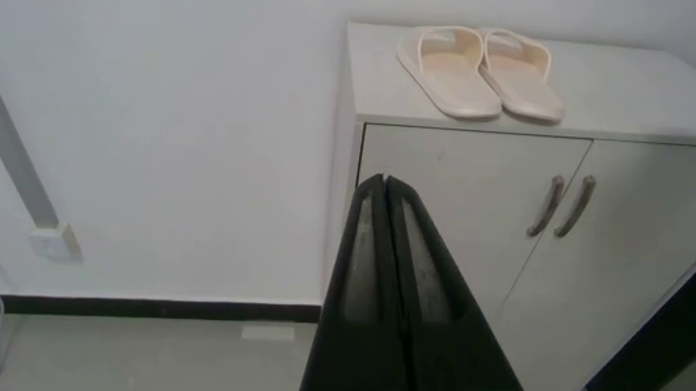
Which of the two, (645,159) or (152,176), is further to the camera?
(152,176)

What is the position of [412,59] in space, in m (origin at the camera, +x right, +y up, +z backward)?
(0.082, 0.172, -0.549)

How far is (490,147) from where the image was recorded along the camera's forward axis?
498 millimetres

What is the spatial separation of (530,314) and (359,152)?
45.3 cm

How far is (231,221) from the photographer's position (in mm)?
949

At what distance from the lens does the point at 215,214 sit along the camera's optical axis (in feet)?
3.06

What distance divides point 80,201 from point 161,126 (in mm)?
275

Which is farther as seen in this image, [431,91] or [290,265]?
[290,265]

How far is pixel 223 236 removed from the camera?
0.98m

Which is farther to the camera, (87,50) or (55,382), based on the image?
(55,382)

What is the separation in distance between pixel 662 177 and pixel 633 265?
168 millimetres

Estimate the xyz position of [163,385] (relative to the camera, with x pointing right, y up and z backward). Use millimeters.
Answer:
(-448, -460, -1017)

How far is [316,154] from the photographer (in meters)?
0.85

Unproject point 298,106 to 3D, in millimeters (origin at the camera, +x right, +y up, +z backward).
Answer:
(-91, 161, -788)

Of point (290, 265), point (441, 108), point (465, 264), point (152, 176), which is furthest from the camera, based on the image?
point (290, 265)

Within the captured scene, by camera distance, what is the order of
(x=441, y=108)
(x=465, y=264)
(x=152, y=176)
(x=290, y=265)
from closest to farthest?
(x=441, y=108) → (x=465, y=264) → (x=152, y=176) → (x=290, y=265)

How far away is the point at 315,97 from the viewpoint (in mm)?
779

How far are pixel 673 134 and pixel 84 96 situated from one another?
0.90 metres

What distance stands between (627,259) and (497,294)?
197 mm

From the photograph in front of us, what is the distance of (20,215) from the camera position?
908 millimetres

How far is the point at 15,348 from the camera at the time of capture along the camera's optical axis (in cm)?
103.3

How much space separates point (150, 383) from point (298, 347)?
367 millimetres

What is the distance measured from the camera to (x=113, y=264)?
1.02 m
